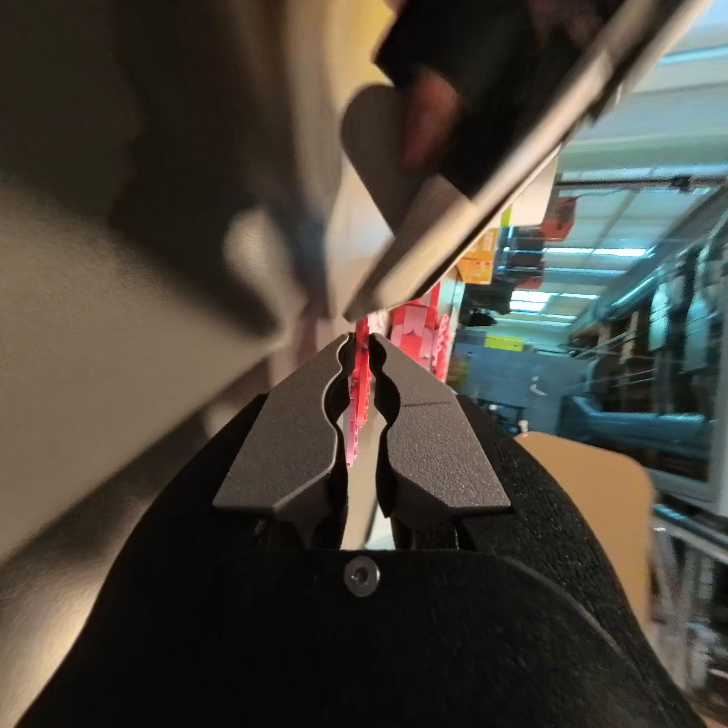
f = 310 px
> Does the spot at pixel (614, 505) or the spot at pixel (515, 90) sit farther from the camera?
The spot at pixel (614, 505)
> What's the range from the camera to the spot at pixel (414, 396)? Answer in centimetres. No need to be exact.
About 9 centimetres
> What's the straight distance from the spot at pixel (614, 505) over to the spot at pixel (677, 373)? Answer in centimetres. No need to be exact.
About 439 centimetres
